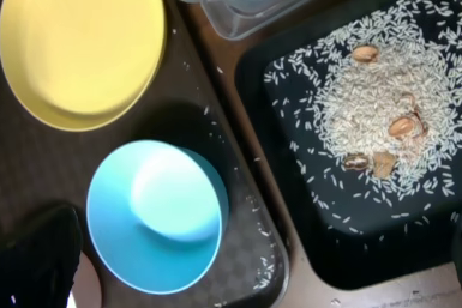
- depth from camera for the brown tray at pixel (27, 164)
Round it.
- 39 centimeters
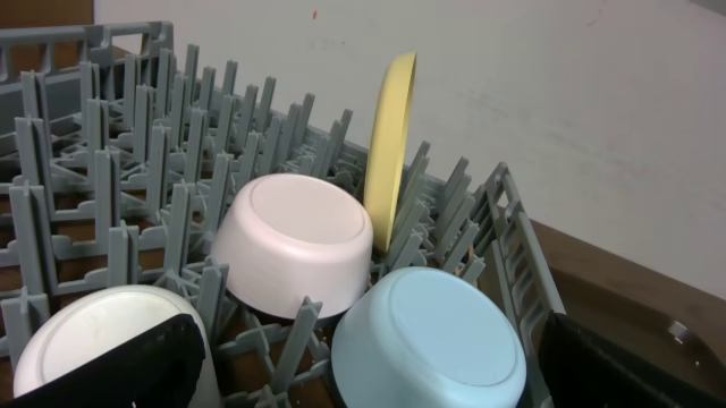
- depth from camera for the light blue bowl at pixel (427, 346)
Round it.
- 19 centimeters
